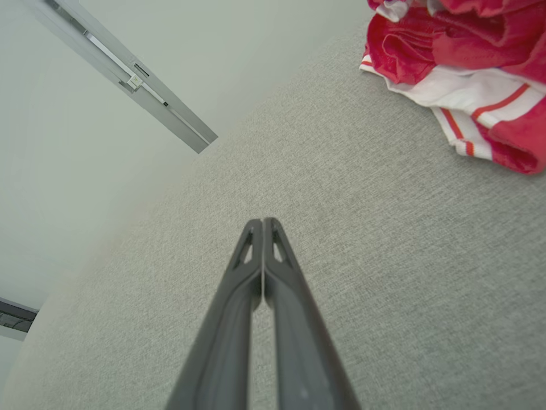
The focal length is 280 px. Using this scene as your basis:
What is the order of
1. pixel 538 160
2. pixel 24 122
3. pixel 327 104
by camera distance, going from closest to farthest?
pixel 538 160 < pixel 327 104 < pixel 24 122

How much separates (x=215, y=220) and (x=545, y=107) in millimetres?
246

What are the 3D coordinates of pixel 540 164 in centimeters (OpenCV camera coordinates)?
(12.2, -1.8, 13.3)

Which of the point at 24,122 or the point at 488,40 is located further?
the point at 24,122

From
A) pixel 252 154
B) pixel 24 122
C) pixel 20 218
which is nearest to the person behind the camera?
pixel 252 154

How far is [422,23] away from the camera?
0.197m

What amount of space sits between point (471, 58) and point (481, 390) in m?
0.174

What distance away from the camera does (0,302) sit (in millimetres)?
868

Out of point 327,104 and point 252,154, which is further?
point 252,154

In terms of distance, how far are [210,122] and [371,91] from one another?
1.797 feet

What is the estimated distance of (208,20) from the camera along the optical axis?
580 mm

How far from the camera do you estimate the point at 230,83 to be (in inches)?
26.43

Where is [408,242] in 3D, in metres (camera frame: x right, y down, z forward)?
(0.074, 0.021, 0.162)

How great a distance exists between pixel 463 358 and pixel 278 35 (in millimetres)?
673

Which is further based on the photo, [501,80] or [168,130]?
[168,130]

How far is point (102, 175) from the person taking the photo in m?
0.755

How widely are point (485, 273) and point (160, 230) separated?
0.322 meters

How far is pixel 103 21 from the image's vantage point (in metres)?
0.541

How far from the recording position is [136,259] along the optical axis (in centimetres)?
34.8

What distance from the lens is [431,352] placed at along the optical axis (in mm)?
133

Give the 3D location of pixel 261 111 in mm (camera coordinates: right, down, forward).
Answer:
(-16, -125, 375)

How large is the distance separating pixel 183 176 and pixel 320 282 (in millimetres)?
300

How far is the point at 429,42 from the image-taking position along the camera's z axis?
0.198 m
